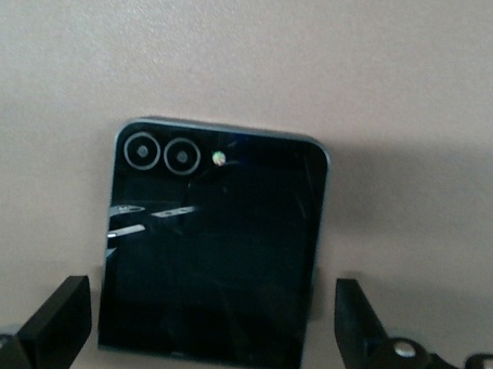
Determine whether the small square black phone at 216,206 is narrower than 6 inches.
Answer:
yes
Tell me the distance from the viewpoint to the small square black phone at 216,206.
Answer:
5.7 inches
